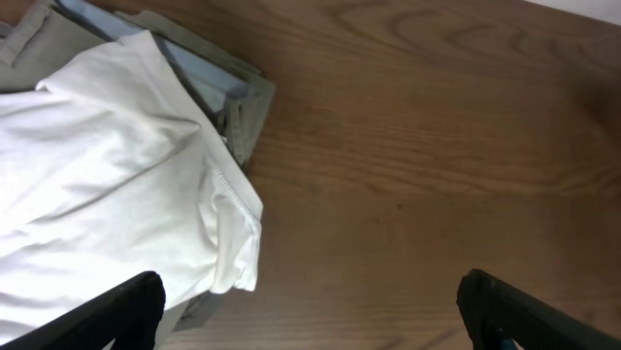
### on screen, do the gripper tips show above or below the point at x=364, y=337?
above

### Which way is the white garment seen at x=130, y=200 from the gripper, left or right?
left

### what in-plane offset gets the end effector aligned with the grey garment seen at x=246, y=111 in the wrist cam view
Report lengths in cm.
5.8 left, 0.0 up

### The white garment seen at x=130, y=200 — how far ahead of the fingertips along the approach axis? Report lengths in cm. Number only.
12.5

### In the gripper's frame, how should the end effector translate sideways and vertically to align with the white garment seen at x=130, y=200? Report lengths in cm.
13.2 left, 4.4 down

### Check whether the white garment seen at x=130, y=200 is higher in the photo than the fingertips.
yes

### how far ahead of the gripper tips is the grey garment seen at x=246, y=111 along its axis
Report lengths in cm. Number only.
20.4

